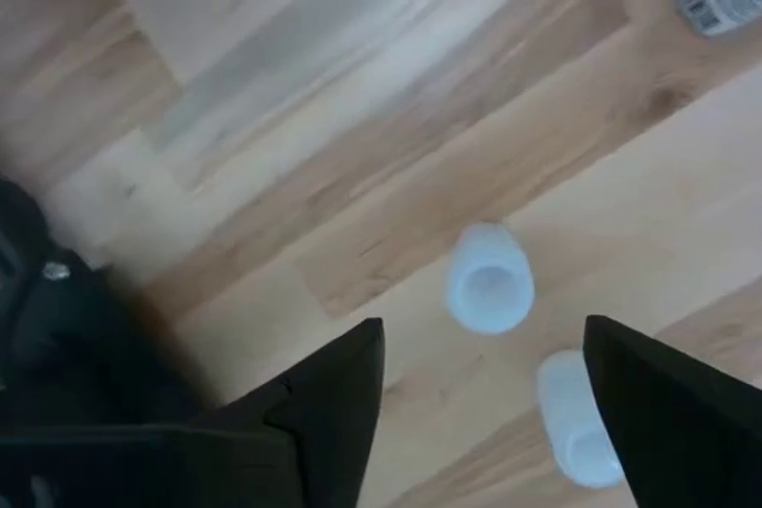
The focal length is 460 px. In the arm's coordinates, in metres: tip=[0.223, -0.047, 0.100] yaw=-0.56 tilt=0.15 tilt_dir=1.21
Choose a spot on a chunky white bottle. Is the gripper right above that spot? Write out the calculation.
Chunky white bottle: at (488, 298)
Going straight down, the gripper lands at: (476, 285)
Error right in the picture ≈ 0.005 m
Error up in the picture ≈ -0.005 m
Picture right, in the arm's axes = (cos(yaw), sin(yaw)) = (cos(-0.56), sin(-0.56)) = (0.847, -0.531)
Picture up, in the arm's axes = (-sin(yaw), cos(yaw)) = (0.531, 0.847)
Move = error right × picture right + error up × picture up = 0.005 × (0.847, -0.531) + (-0.005) × (0.531, 0.847) = (0.002, -0.007) m
Target = tip + move = (0.223, -0.047) + (0.002, -0.007) = (0.225, -0.054) m
Length of the move = √(0.002² + (-0.007)²) = 0.007 m
Lined up (within 0.02 m)? 0.007 < 0.02, so yes
